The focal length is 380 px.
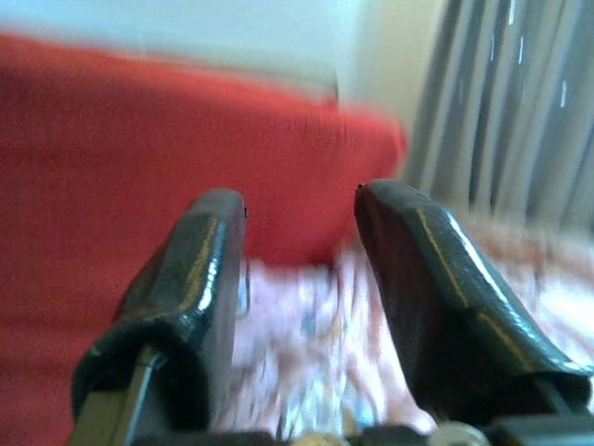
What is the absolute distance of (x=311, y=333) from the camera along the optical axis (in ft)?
1.850

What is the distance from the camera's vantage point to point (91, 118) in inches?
13.04

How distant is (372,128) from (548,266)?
0.588m

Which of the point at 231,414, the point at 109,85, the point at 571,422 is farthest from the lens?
the point at 231,414

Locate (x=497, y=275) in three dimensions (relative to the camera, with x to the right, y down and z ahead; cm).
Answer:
(3.4, 0.9, 6.1)

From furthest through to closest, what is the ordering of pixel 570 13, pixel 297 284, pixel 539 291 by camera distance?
pixel 570 13 > pixel 539 291 > pixel 297 284

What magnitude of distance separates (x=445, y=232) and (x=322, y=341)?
1.731 feet

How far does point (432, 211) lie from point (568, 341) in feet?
2.608

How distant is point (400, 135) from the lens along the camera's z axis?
876 millimetres

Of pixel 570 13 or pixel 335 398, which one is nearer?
pixel 335 398

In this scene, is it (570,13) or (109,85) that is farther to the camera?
(570,13)

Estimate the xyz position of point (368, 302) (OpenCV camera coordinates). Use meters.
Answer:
(0.139, 0.148, 0.689)

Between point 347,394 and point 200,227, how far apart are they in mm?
499

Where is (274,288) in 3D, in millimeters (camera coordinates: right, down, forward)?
(-30, 101, 575)

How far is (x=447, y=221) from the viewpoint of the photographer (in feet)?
0.225

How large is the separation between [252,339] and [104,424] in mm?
482

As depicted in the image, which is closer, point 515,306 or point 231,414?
point 515,306

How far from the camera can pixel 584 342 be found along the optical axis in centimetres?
68.3

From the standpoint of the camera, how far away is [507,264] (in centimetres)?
91.7

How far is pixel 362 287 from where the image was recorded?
70.7 cm

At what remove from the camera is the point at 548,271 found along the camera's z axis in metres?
0.904

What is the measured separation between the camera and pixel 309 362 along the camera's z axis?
0.526 m

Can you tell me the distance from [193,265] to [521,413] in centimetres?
6.1
